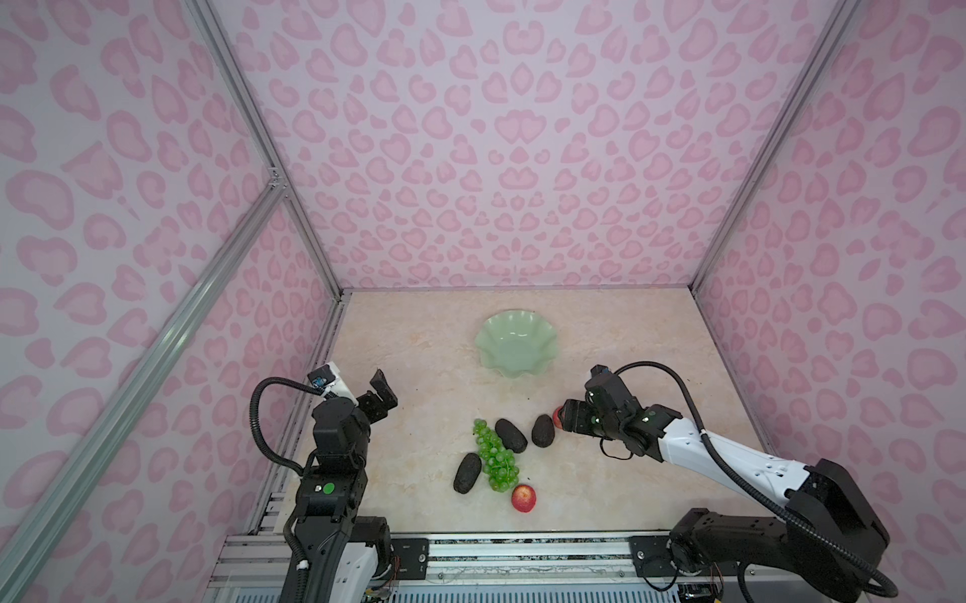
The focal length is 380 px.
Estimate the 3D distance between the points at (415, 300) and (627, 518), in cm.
83.9
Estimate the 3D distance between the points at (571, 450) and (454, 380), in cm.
35.2
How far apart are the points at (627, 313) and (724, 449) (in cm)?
69.1
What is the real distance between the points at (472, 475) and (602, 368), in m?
0.367
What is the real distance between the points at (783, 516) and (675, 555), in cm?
35.1
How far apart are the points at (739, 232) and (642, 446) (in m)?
0.780
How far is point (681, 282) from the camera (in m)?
1.258
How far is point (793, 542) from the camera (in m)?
0.437
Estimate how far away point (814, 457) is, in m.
0.827
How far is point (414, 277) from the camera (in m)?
1.237
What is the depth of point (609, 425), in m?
0.698
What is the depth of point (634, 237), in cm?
112.3
